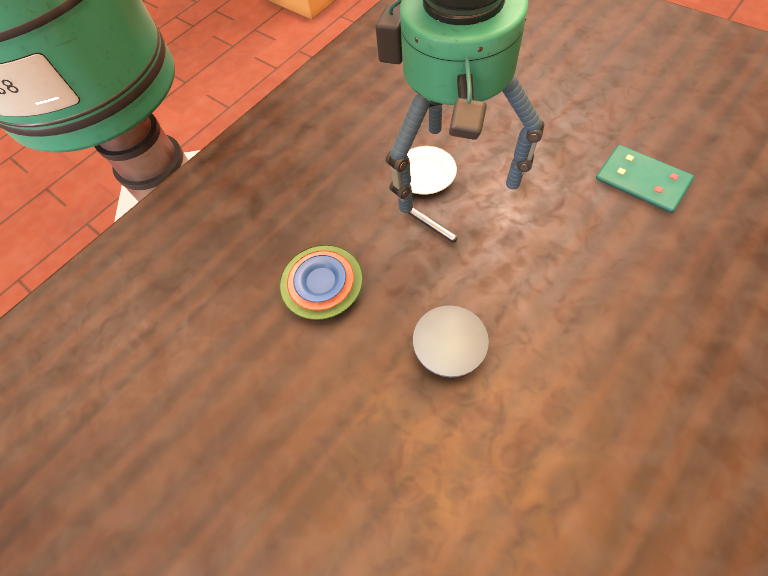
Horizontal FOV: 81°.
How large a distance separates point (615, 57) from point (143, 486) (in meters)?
1.01

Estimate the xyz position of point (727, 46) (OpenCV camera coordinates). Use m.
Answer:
(0.614, -0.432, 0.800)

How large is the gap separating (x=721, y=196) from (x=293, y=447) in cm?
70.1

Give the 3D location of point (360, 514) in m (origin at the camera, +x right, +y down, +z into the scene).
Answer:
(-0.027, 0.257, 0.509)

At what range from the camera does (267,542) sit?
1.654 ft

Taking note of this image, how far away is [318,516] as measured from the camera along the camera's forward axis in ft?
1.68

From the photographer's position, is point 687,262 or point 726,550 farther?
point 687,262

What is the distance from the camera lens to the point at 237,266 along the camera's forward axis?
0.68 meters

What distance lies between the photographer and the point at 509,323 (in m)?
0.60

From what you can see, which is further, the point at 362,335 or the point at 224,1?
the point at 224,1

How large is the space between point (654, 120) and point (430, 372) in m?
0.57

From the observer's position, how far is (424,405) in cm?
55.8

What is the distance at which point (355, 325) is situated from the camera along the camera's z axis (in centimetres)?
61.6

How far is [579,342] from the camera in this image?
1.895ft

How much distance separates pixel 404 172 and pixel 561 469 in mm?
377

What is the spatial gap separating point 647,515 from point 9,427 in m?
0.79

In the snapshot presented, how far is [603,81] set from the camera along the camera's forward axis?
0.79 meters

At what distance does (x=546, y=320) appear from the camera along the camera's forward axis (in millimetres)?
595

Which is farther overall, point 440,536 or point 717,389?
point 717,389

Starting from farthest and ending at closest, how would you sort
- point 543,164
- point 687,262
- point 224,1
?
point 224,1 → point 543,164 → point 687,262

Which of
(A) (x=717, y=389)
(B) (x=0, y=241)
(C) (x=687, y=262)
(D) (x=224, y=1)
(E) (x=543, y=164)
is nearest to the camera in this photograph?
(A) (x=717, y=389)

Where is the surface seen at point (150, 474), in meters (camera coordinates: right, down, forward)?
(-0.286, 0.229, 0.549)

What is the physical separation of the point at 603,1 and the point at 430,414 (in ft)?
2.90
